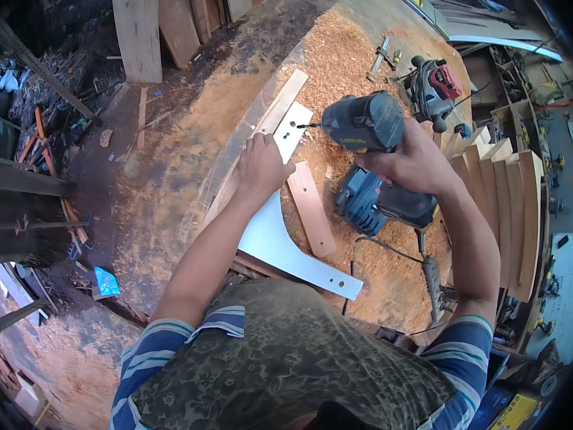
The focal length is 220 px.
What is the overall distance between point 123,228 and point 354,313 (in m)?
1.32

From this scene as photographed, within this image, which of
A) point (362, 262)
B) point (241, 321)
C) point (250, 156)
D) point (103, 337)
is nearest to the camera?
point (241, 321)

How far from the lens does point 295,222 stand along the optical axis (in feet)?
1.70

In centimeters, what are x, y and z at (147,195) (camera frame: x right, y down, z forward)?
(-83.2, -11.6, 113.7)

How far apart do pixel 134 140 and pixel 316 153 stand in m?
1.22

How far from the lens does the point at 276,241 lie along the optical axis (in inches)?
17.34

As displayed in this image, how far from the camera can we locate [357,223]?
478mm

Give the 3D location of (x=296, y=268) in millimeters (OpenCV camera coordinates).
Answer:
(22, 111, 452)

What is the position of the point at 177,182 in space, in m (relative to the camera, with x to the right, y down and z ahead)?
(-0.646, -0.191, 1.193)

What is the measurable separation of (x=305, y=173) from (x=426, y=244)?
1.556ft

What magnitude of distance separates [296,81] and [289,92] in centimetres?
4.4

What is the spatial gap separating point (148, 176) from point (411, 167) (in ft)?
4.45

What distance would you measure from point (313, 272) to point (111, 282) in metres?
1.39

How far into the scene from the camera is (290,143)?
44.7 centimetres

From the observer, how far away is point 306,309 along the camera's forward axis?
0.33m

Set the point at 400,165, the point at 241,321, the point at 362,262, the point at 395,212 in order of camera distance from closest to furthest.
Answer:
the point at 400,165 → the point at 241,321 → the point at 395,212 → the point at 362,262

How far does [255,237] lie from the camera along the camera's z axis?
16.91 inches

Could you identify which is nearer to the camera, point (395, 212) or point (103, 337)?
point (395, 212)

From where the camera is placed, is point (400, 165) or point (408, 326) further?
point (408, 326)

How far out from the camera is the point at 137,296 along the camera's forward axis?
113.6 cm

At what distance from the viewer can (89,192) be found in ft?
3.31

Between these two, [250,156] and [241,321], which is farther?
[250,156]

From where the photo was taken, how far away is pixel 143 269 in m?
1.15
